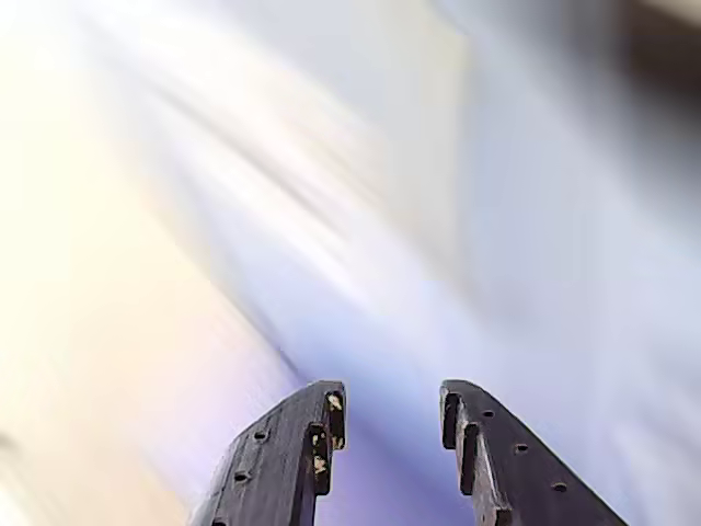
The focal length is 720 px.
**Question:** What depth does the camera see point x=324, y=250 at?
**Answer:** Roughly 276 mm from the viewpoint.

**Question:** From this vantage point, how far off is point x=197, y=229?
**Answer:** Maybe 283 mm.

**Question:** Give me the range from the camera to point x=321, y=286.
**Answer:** I'd say 280 mm.

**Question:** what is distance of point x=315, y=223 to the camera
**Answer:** Close to 274 mm.

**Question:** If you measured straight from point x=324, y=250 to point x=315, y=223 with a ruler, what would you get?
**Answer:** I'd say 11 mm.

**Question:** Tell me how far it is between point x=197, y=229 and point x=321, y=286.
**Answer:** Approximately 54 mm.

